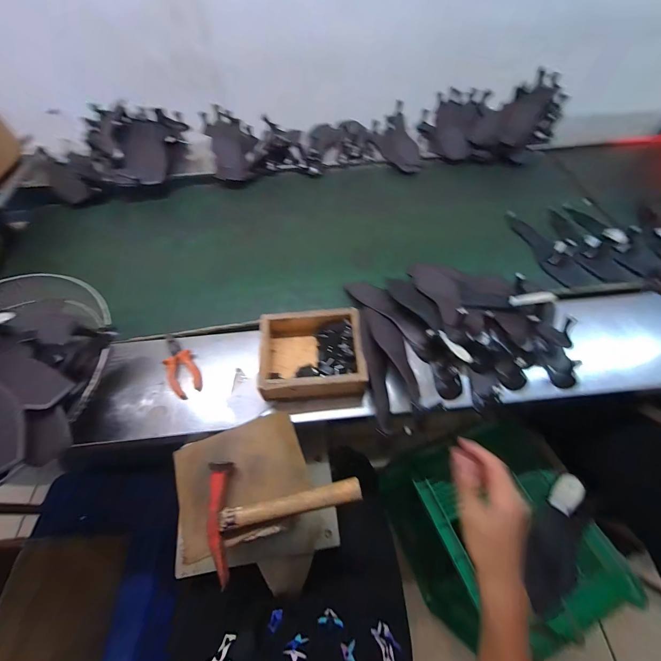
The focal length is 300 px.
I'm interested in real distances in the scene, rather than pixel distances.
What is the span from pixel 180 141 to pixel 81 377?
86.9 centimetres

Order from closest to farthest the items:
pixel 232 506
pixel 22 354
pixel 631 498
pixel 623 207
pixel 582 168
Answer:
1. pixel 232 506
2. pixel 22 354
3. pixel 631 498
4. pixel 623 207
5. pixel 582 168

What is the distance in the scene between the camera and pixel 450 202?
0.752 metres

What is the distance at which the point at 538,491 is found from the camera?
2.051 feet

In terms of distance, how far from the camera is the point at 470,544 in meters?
0.342

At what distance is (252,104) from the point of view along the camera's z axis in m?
1.755

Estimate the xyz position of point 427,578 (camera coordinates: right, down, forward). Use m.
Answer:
(0.335, 0.857, 1.039)

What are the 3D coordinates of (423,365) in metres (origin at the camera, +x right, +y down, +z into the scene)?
(0.174, 0.065, 0.560)

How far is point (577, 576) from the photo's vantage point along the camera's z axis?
1.889ft

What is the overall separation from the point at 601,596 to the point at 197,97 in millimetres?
2366

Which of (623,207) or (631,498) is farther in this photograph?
(623,207)

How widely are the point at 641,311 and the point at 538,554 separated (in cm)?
53.9

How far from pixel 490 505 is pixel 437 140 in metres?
1.117

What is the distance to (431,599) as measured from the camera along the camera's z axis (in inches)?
39.61

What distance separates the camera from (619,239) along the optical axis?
0.720 metres

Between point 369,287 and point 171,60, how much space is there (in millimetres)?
1686

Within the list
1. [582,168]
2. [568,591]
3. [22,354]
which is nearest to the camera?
[22,354]

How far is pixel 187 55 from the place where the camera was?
146.8cm

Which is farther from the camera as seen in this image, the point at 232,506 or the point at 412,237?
the point at 412,237

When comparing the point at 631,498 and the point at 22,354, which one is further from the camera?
the point at 631,498

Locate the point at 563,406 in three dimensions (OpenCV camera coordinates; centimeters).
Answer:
(60.5, 19.7, 78.2)

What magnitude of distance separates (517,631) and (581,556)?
445mm

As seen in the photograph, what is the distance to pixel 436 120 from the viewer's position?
1011 millimetres
